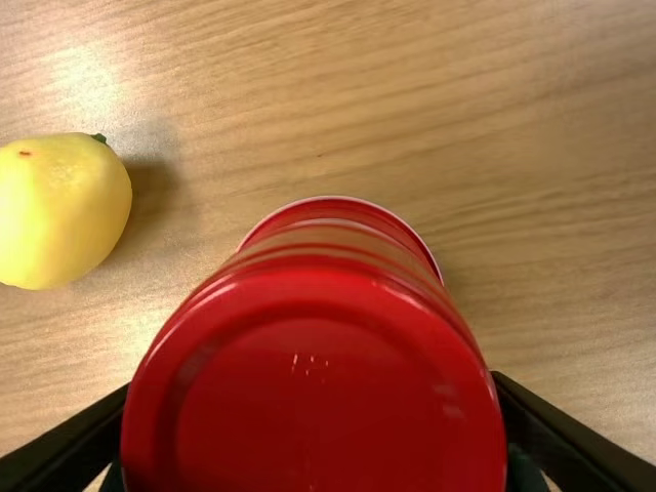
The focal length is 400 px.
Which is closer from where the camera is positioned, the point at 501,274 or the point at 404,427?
the point at 404,427

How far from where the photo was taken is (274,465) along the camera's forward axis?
69 mm

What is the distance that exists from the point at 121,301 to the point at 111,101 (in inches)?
3.58

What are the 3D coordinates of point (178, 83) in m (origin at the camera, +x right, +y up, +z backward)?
(-0.063, 0.073, -0.175)

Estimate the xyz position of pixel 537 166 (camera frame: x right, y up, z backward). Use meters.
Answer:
(0.092, 0.035, -0.168)

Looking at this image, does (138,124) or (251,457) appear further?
(138,124)

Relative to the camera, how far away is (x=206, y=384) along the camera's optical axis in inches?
2.60

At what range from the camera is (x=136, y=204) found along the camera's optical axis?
0.18m

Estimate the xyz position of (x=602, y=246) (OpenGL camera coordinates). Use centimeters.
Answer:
(12.0, 0.1, -16.8)

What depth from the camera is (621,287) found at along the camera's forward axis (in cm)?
16.8

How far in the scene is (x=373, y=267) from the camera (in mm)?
64

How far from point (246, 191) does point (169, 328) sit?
4.64 inches

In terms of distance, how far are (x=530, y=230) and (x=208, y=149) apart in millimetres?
144

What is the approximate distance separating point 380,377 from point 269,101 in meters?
0.14

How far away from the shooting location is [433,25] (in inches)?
6.57

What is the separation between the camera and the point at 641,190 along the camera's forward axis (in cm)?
16.6

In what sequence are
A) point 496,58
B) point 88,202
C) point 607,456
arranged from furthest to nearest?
point 496,58 → point 88,202 → point 607,456

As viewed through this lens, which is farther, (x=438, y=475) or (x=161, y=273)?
(x=161, y=273)

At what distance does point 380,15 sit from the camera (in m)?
0.17

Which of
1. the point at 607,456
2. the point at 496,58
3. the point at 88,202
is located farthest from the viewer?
the point at 496,58

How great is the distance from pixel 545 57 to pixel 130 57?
7.06 inches

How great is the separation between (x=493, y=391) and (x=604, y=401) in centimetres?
14.8

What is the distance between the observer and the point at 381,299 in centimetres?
6.1
